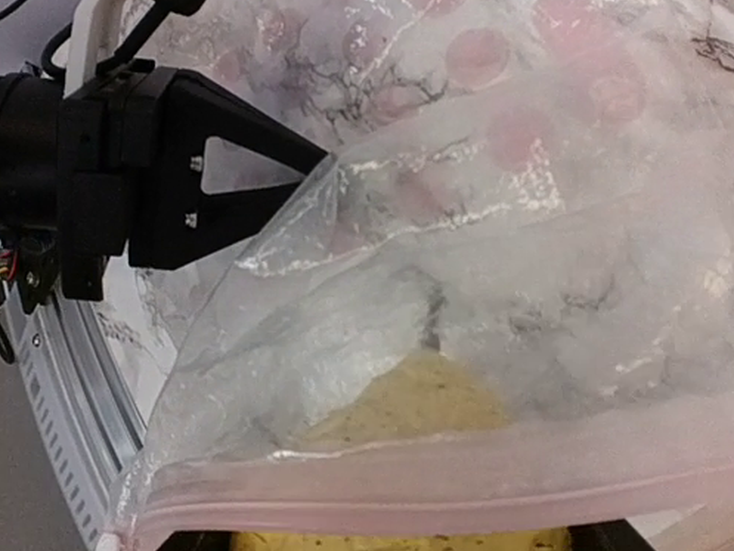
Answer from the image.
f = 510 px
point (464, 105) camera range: 18.8 cm
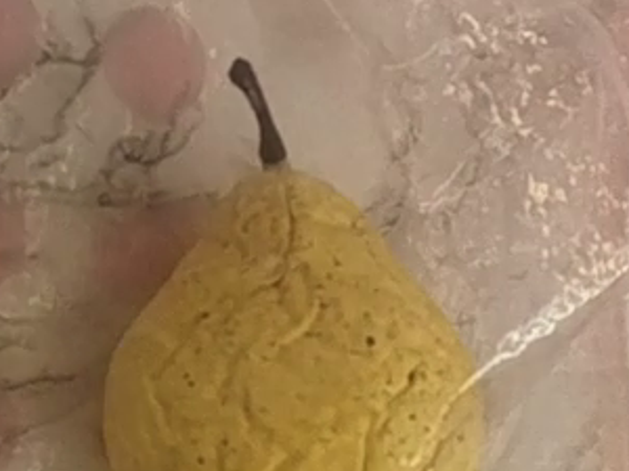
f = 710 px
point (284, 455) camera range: 9.6 cm
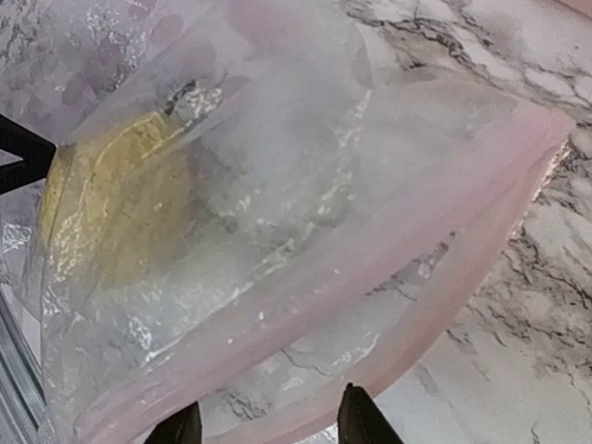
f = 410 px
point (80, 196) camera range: 16.0 cm
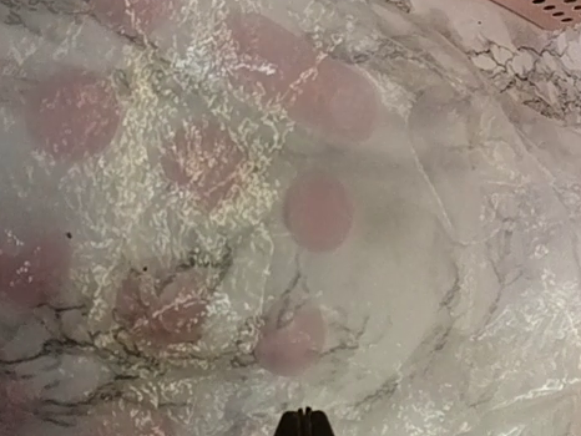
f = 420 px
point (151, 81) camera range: 11.2 cm
